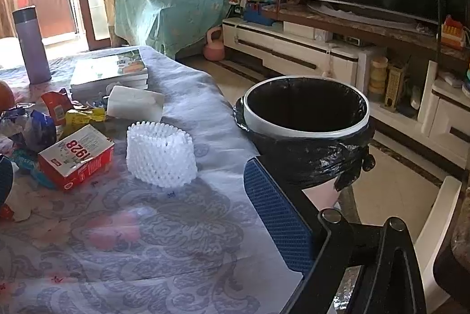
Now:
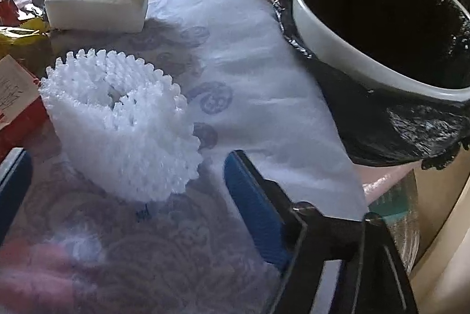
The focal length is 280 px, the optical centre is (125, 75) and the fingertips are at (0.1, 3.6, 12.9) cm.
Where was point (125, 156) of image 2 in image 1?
[165, 165]
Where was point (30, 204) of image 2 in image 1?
[105, 200]
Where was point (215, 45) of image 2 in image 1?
[200, 129]
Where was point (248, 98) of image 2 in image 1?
[217, 149]
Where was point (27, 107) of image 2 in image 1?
[103, 151]
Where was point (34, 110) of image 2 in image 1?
[105, 154]
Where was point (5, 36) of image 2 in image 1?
[82, 115]
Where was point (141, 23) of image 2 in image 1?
[160, 118]
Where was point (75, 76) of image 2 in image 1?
[139, 134]
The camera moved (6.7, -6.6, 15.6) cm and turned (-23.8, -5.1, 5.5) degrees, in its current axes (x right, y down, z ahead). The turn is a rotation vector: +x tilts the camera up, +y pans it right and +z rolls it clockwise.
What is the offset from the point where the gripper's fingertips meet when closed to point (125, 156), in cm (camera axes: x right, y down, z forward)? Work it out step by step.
In image 1: (165, 165)
Lens distortion: small
With the camera's turn undone = (165, 165) rotated by (23.8, 5.1, -5.5) degrees = (192, 41)
Parallax in y = 41 - 156 = -115 px
Pixels from centre = 41 - 75 = -34 px
Depth = (focal length × move down - pixels from centre × move ahead) / parallax = (280 × (-6.6) - (-34) × 15.6) / (-115) = (-1848 - (-530.4)) / (-115) = -1317.6 / (-115) = 11.5 cm
Right of the camera = (x - centre x) × depth / focal length = (125 - 125) × 11.5 / 280 = 0.0 cm
Down from the camera = (y - centre y) × depth / focal length = (156 - 75) × 11.5 / 280 = 3.3 cm
From the fingertips = (right, down, depth) - fingertips = (0.0, 3.3, 11.5) - (0.1, 3.6, 12.9) = (-0.1, -0.3, -1.4) cm
Would closing now pinch that exact spot? yes
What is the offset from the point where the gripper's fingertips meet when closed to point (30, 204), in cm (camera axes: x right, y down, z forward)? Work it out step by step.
In image 1: (105, 200)
Lens distortion: noticeable, but triangulation still works here
With the camera's turn undone = (105, 200) rotated by (23.8, 5.1, -5.5) degrees = (137, 76)
Parallax in y = 76 - 204 = -128 px
Pixels from centre = 76 - 75 = 1 px
Depth = (focal length × move down - pixels from centre × move ahead) / parallax = (280 × (-6.6) - 1 × 15.6) / (-128) = (-1848 - 15.6) / (-128) = -1863.6 / (-128) = 14.6 cm
Right of the camera ≈ -5.7 cm
Down from the camera ≈ 7.6 cm
From the fingertips = (right, down, depth) - fingertips = (-5.7, 7.6, 14.6) - (0.1, 3.6, 12.9) = (-5.8, 4.0, 1.7) cm
Would closing now pinch that exact spot? no
